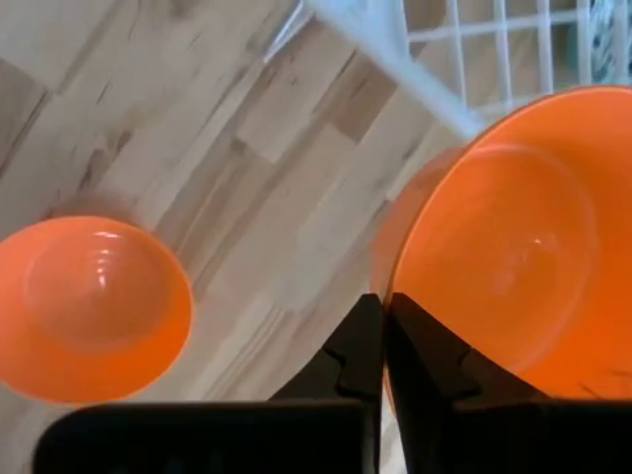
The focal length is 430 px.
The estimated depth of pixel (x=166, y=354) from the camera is 0.293 metres.
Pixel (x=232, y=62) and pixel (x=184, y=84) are 0.036 metres apart.
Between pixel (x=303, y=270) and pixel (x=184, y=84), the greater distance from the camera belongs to pixel (x=303, y=270).
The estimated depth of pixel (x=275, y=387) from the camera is 0.356 metres.
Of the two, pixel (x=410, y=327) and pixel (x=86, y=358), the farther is pixel (x=86, y=358).
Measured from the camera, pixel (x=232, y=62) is 0.299 metres away.
